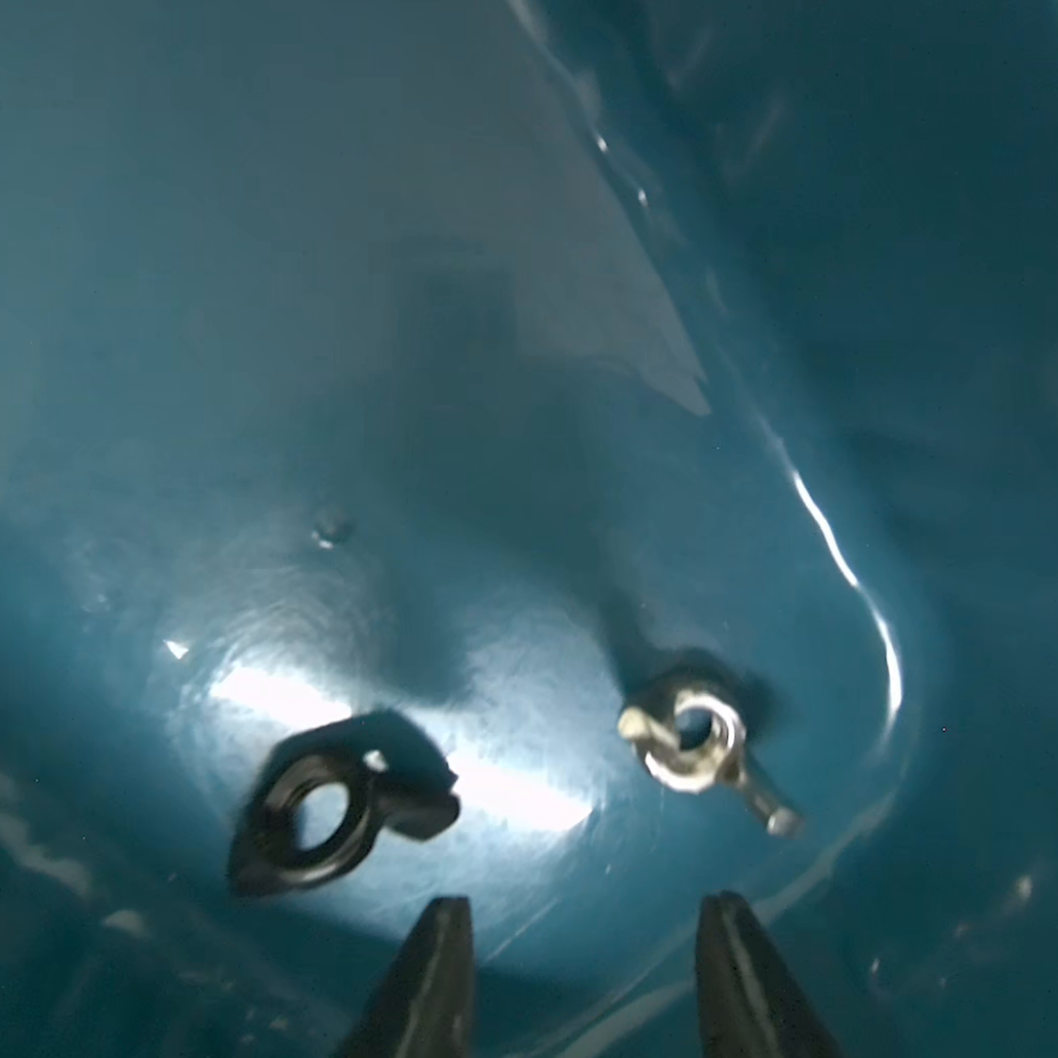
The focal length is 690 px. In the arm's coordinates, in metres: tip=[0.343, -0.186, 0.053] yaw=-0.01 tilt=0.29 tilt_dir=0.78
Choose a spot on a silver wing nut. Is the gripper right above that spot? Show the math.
Silver wing nut: pixel (696, 745)
Where the gripper would land: (548, 785)
Error right in the image ≈ 0.027 m
Error up in the image ≈ 0.006 m
Image right, in the arm's axes = (cos(yaw), sin(yaw)) = (cos(-0.01), sin(-0.01)) = (1.000, -0.010)
Image up, in the arm's axes = (-sin(yaw), cos(yaw)) = (0.010, 1.000)
Move = error right * image right + error up * image up = 0.027 * (1.000, -0.010) + 0.006 * (0.010, 1.000) = (0.027, 0.006) m
New position = tip + move = (0.343, -0.186) + (0.027, 0.006) = (0.370, -0.180) m
Length of the move = sqrt(0.027^2 + 0.006^2) = 0.028 m
Lined up (within 0.02 m)? 0.028 >= 0.02, so no
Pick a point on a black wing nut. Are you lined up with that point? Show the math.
Black wing nut: pixel (329, 819)
Where the gripper would land: (548, 785)
Error right in the image ≈ -0.039 m
Error up in the image ≈ 0.000 m
Image right, in the arm's axes = (cos(yaw), sin(yaw)) = (cos(-0.01), sin(-0.01)) = (1.000, -0.010)
Image up, in the arm's axes = (-sin(yaw), cos(yaw)) = (0.010, 1.000)
Move = error right * image right + error up * image up = -0.039 * (1.000, -0.010) + 0.000 * (0.010, 1.000) = (-0.039, 0.000) m
New position = tip + move = (0.343, -0.186) + (-0.039, 0.000) = (0.304, -0.186) m
Length of the move = sqrt((-0.039)^2 + 0.000^2) = 0.039 m
Lined up (within 0.02 m)? 0.039 >= 0.02, so no
